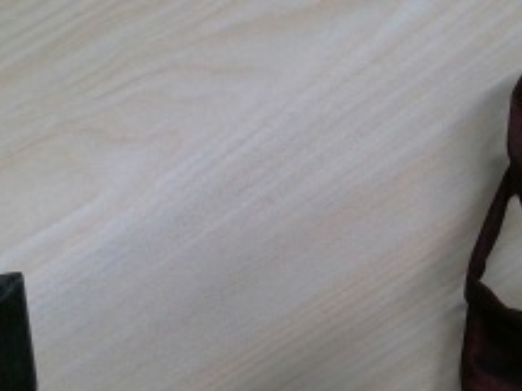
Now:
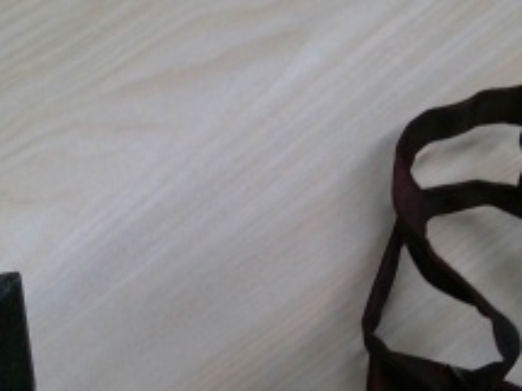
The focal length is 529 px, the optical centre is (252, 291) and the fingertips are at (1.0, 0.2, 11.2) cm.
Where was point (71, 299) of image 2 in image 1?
[165, 238]
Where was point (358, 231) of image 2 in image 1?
[461, 183]
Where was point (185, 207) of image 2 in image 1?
[282, 152]
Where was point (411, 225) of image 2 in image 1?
out of view
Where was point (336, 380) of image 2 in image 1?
[432, 332]
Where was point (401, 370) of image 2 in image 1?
[507, 322]
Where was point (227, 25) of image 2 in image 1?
out of view
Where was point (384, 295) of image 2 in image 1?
[489, 247]
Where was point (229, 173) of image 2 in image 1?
[329, 119]
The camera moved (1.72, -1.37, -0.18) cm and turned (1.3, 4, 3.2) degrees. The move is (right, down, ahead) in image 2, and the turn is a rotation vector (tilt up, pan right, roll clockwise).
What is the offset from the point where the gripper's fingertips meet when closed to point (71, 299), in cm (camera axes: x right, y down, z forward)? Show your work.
Same point in image 1: (165, 238)
Lens distortion: small
Corrected for the turn = (165, 238) rotated by (-1.3, -4, -3.2) degrees = (124, 255)
Disparity in x = 124 - 71 = 53 px
Pixels from centre = 124 - 252 = -128 px
Depth = (focal length * move right - pixels from centre * move ahead) / disparity = (529 * 1.72 - (-128) * (-0.18)) / 53 = (909.88 - 23.04) / 53 = 886.84 / 53 = 16.7 cm
Right of the camera = (x - centre x) * depth / focal length = (71 - 252) * 16.7 / 529 = -5.7 cm
Down from the camera = (y - centre y) * depth / focal length = (299 - 291) * 16.7 / 529 = 0.3 cm
From the fingertips = (right, down, depth) - fingertips = (-5.7, 0.3, 16.7) - (1.0, 0.2, 11.2) = (-6.7, 0.1, 5.5) cm
Would the fingertips close on that exact spot? no
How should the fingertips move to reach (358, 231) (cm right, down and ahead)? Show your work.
Same point in image 1: (461, 183)
Lens distortion: small
Corrected for the turn = (461, 183) rotated by (-1.3, -4, -3.2) degrees = (413, 188)
Disparity in x = 413 - 358 = 55 px
Pixels from centre = 413 - 252 = 161 px
Depth = (focal length * move right - pixels from centre * move ahead) / disparity = (529 * 1.72 - 161 * (-0.18)) / 55 = (909.88 - (-28.98)) / 55 = 938.86 / 55 = 17.1 cm
Right of the camera = (x - centre x) * depth / focal length = (358 - 252) * 17.1 / 529 = 3.4 cm
Down from the camera = (y - centre y) * depth / focal length = (231 - 291) * 17.1 / 529 = -1.9 cm
From the fingertips = (right, down, depth) - fingertips = (3.4, -1.9, 17.1) - (1.0, 0.2, 11.2) = (2.4, -2.1, 5.9) cm
Would the fingertips close on that exact spot? no
